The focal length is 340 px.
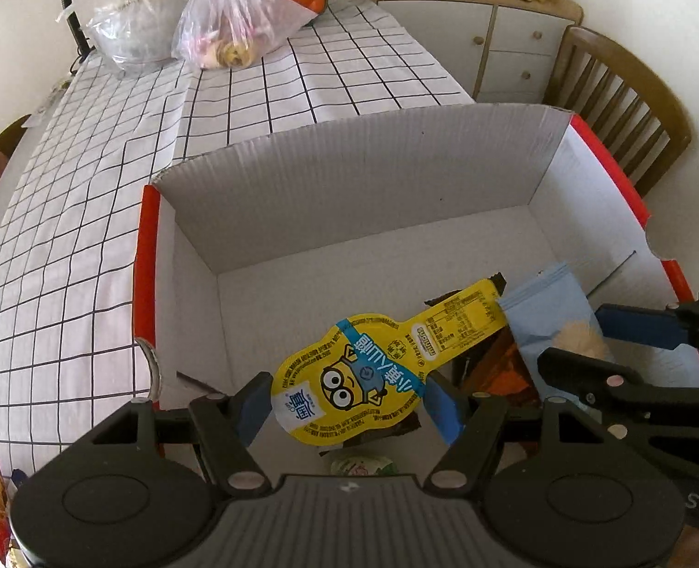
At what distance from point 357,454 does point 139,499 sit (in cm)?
15.6

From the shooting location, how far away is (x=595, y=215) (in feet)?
0.62

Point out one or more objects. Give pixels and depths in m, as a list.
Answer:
- checked tabletop (98,219): 0.291 m
- yellow Minion snack (380,367): 0.146 m
- cardboard box (352,173): 0.201 m

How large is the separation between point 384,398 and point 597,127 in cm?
94.4

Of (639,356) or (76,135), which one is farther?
(76,135)

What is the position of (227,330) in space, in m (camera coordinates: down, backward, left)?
(0.032, -0.232, 0.086)

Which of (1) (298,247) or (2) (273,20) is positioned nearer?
(1) (298,247)

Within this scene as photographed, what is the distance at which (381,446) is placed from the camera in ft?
0.64

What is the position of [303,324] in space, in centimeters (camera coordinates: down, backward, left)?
(2.7, -23.3, 3.1)

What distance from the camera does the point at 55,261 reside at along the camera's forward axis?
0.27m

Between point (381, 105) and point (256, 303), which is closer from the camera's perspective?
point (256, 303)

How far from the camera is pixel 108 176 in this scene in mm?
317

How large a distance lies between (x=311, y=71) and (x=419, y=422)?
0.41 meters

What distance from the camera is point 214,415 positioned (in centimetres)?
8.4

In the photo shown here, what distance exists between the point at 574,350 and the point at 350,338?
0.11 m

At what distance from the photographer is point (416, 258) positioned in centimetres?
25.2

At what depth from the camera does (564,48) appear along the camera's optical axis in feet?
2.02

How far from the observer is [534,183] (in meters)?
0.24
